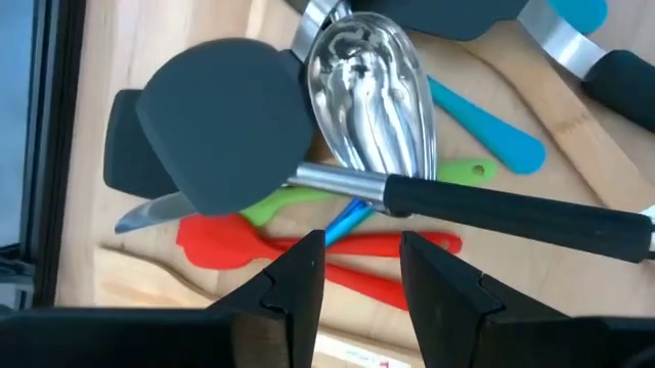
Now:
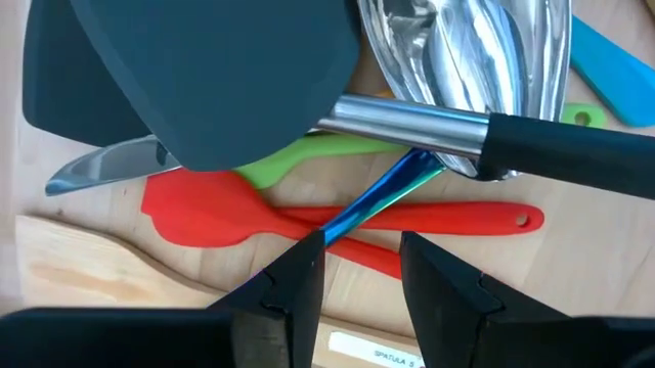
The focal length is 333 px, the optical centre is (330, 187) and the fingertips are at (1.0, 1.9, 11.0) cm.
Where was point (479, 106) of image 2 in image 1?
[391, 168]
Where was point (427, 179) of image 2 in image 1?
[370, 217]
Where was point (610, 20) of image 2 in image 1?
[492, 99]
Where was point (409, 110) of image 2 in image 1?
[343, 172]
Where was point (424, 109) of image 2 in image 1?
[351, 172]
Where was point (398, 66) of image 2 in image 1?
[337, 142]
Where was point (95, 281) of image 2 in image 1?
[144, 295]
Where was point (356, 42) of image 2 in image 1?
[311, 126]
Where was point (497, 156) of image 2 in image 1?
[395, 202]
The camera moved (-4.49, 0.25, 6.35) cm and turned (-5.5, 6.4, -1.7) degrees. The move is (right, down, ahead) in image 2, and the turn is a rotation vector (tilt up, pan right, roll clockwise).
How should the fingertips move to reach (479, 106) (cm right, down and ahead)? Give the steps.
Match in image 1: (391, 168)
Lens distortion: small
Without the rotation = (391, 168) rotated by (5.5, -6.4, 1.7) degrees = (355, 137)
Shift in x = 355 - 479 = -124 px
Pixels from centre = 355 - 330 = 25 px
Depth = (focal length * move right - pixels from centre * move ahead) / shift = (333 * (-4.49) - 25 * 6.35) / (-124) = (-1495.17 - 158.75) / (-124) = -1653.92 / (-124) = 13.3 cm
Right of the camera = (x - centre x) * depth / focal length = (479 - 330) * 13.3 / 333 = 6.0 cm
Down from the camera = (y - centre y) * depth / focal length = (106 - 187) * 13.3 / 333 = -3.2 cm
Offset = (right, down, depth) - fingertips = (6.0, -3.2, 13.3) - (1.0, 1.9, 11.0) = (5.0, -5.1, 2.3) cm
Between the fingers? no
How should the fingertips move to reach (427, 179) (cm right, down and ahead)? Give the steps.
Match in image 1: (370, 217)
Lens distortion: small
Without the rotation = (370, 217) rotated by (5.5, -6.4, 1.7) degrees = (332, 185)
Shift in x = 332 - 427 = -95 px
Pixels from centre = 332 - 330 = 2 px
Depth = (focal length * move right - pixels from centre * move ahead) / shift = (333 * (-4.49) - 2 * 6.35) / (-95) = (-1495.17 - 12.7) / (-95) = -1507.87 / (-95) = 15.9 cm
Right of the camera = (x - centre x) * depth / focal length = (427 - 330) * 15.9 / 333 = 4.6 cm
Down from the camera = (y - centre y) * depth / focal length = (179 - 187) * 15.9 / 333 = -0.4 cm
Offset = (right, down, depth) - fingertips = (4.6, -0.4, 15.9) - (1.0, 1.9, 11.0) = (3.6, -2.3, 4.9) cm
Between the fingers? no
